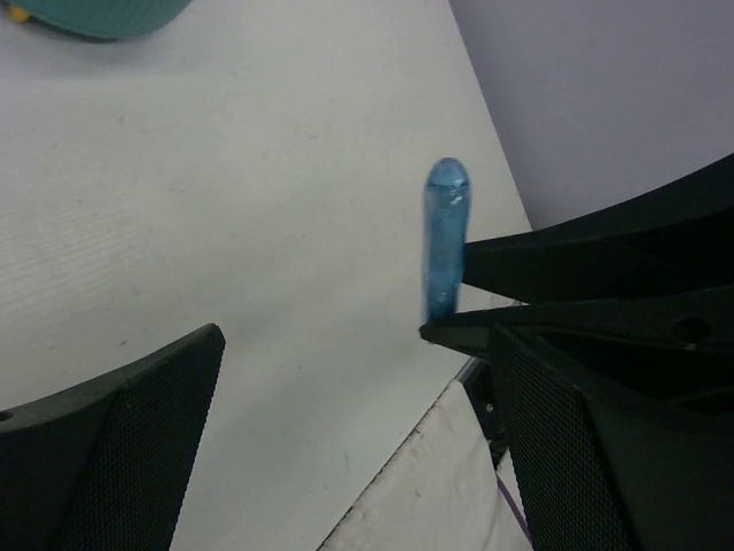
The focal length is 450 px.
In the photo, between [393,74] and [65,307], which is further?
[393,74]

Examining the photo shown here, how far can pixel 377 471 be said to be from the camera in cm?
36.3

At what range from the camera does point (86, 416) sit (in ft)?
0.262

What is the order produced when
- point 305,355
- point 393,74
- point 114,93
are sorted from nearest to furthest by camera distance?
point 114,93
point 305,355
point 393,74

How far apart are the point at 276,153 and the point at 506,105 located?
0.490 m

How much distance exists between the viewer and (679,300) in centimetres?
12.9

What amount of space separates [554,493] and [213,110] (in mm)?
315

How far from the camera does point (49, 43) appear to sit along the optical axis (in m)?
0.246

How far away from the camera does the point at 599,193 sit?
684 millimetres

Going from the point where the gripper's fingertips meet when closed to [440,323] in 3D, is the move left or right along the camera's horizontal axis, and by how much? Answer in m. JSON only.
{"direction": "right", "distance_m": 0.031}

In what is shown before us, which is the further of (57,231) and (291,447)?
(291,447)

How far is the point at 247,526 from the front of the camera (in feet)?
0.899

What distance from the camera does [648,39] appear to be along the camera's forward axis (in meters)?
0.585

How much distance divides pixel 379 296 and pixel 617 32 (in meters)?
0.514

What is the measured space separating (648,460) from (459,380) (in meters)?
0.418

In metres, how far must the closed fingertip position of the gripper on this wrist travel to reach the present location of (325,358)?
0.204

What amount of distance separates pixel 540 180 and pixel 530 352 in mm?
676

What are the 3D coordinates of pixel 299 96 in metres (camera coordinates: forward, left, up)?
(0.383, 0.064, 0.156)

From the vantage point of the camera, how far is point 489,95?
28.24 inches

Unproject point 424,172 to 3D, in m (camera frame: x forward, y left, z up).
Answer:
(0.510, -0.058, 0.121)

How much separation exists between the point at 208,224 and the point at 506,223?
1.527 feet

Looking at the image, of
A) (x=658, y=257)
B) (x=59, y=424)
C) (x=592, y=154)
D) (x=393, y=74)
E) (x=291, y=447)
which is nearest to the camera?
(x=59, y=424)

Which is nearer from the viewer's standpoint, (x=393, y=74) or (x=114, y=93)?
(x=114, y=93)

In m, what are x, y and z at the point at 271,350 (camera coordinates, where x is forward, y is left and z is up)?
(0.312, 0.072, -0.050)

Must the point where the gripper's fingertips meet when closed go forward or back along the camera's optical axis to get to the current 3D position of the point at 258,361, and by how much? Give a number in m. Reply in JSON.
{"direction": "forward", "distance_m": 0.155}

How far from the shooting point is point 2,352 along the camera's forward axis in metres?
0.204

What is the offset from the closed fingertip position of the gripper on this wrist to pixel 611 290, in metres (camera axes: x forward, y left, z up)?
(0.023, -0.100, 0.020)
